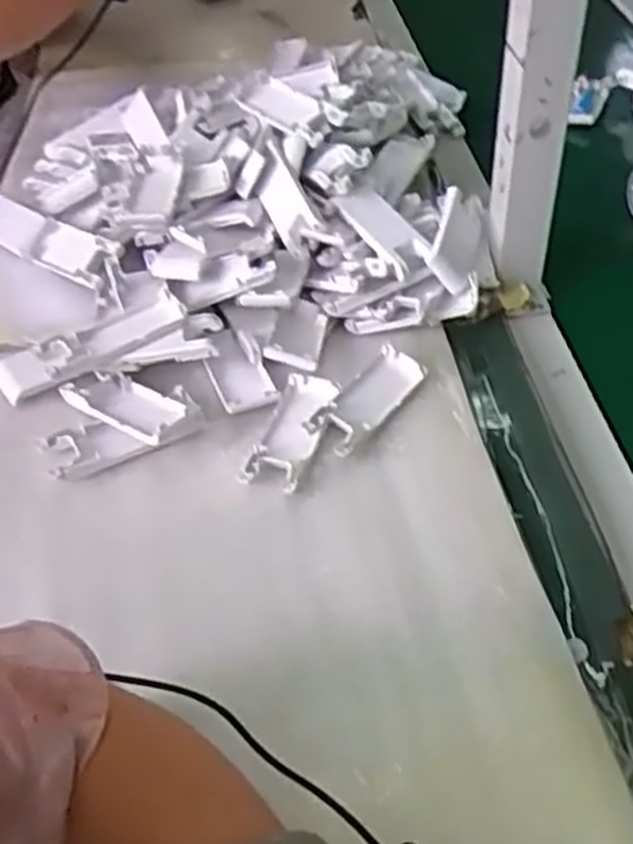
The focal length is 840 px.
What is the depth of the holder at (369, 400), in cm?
59.8
